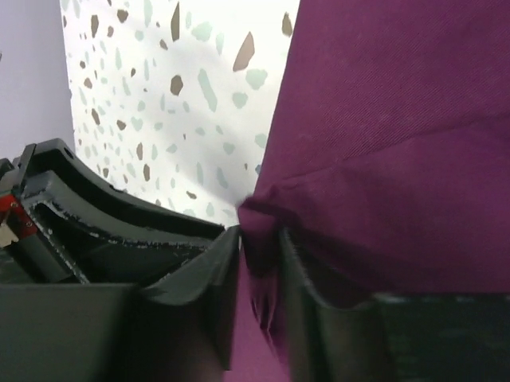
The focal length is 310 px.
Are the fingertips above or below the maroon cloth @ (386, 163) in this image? Below.
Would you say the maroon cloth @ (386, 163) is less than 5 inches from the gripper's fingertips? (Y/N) Y.
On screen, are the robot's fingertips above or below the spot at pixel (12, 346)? Above.
